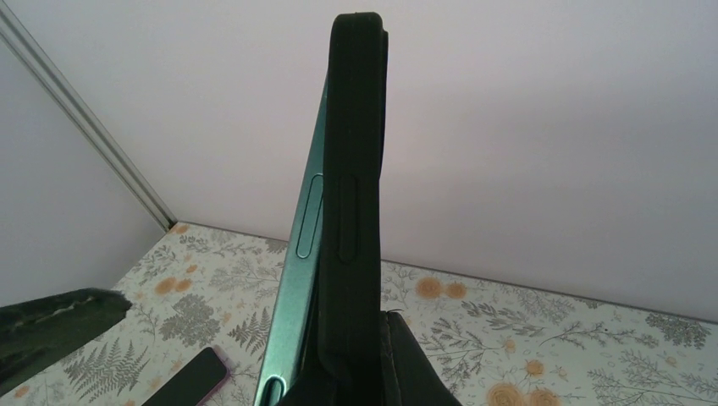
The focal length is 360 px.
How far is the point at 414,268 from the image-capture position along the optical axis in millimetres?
586

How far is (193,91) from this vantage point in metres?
0.531

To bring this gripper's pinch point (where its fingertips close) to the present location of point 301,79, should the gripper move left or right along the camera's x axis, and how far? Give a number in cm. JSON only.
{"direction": "left", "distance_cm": 7.3}

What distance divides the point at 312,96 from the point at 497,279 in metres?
0.370

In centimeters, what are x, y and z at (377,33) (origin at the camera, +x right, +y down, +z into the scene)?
(0.4, -3.9, 8.1)

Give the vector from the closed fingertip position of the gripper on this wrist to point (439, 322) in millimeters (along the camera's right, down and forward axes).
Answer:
(108, 129, 412)

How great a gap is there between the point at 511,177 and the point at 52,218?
0.788 m

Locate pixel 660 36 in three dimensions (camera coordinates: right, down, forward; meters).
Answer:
(0.226, -0.128, 0.272)

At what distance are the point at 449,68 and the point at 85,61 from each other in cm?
59.5

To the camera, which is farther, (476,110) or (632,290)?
(632,290)

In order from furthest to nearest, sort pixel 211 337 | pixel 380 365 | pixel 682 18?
pixel 211 337 → pixel 682 18 → pixel 380 365

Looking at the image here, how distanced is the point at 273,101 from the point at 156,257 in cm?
49.0

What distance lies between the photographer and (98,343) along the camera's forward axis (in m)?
0.619

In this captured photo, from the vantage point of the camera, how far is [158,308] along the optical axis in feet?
2.129

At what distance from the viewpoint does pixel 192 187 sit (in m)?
0.724

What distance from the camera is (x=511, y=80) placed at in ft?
1.105

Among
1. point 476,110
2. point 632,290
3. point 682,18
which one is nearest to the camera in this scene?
point 682,18

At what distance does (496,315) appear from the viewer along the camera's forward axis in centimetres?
49.5

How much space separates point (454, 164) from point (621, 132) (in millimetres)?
163

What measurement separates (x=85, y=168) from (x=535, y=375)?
844mm

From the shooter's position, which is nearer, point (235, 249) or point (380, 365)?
point (380, 365)

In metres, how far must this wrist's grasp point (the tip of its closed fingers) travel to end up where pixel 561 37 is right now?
0.313

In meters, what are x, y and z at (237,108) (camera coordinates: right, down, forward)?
(-0.175, -0.139, 0.517)

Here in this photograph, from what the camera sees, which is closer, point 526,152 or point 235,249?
point 526,152

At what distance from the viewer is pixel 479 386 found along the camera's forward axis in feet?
1.424

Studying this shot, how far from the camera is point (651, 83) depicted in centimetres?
29.4

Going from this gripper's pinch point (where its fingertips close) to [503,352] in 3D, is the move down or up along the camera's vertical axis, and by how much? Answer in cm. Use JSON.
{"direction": "down", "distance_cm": 15.1}
